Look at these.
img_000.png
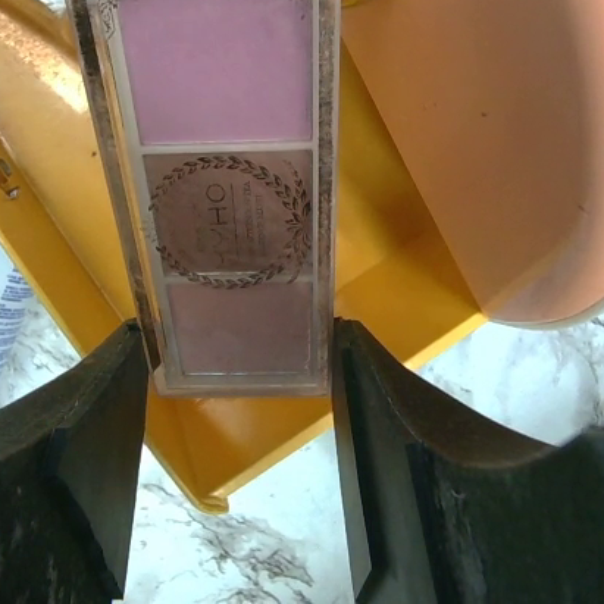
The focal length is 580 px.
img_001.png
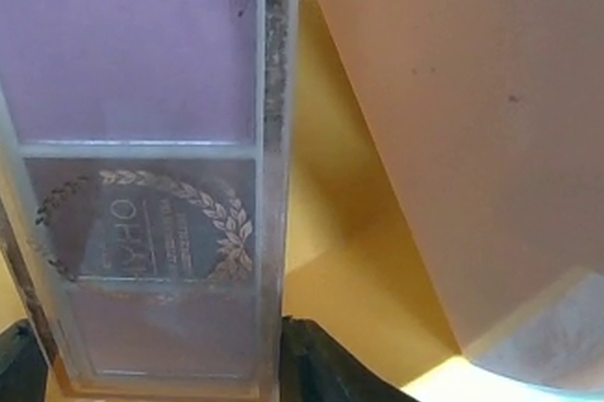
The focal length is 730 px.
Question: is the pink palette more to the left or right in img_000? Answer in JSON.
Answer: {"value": "left"}

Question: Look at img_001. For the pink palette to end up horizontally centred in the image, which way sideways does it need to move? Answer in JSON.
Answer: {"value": "right"}

